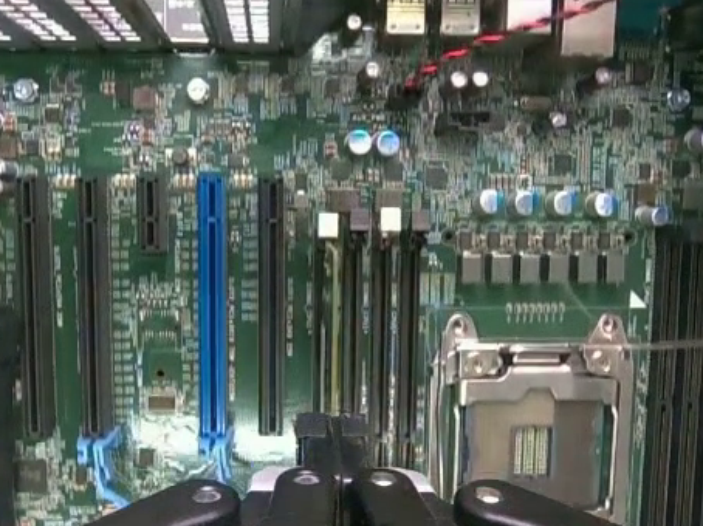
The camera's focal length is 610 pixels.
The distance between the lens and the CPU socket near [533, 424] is 23.1 centimetres.
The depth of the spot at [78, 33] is 17.7 centimetres.
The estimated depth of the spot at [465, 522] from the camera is 10.1 centimetres.
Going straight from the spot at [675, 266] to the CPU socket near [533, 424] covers 7.8 centimetres.
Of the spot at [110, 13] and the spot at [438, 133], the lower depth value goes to the spot at [110, 13].
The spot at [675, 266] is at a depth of 23.2 centimetres.
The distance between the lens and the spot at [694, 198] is 22.7 centimetres.
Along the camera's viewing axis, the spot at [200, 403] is 20.9 centimetres out.
